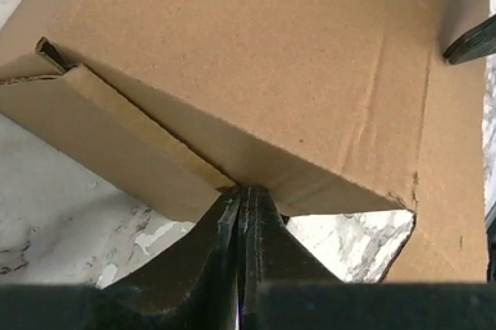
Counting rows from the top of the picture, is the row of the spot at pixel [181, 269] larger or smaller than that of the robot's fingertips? Larger
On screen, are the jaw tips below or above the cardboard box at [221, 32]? Below
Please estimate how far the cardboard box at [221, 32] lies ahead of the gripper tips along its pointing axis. About 1.4 cm
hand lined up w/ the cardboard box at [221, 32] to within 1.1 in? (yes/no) No
